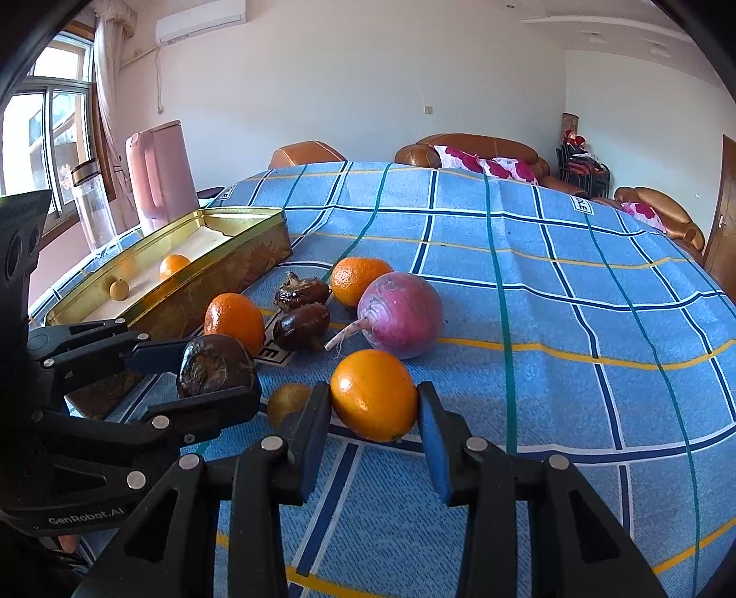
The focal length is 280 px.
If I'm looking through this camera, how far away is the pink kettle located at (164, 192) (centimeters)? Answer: 37.5
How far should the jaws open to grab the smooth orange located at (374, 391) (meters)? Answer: 0.033
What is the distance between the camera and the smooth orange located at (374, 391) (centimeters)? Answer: 10.3
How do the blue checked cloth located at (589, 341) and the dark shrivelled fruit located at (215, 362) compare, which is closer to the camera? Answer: dark shrivelled fruit
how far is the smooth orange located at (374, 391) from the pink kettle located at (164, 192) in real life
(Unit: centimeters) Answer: 53.1
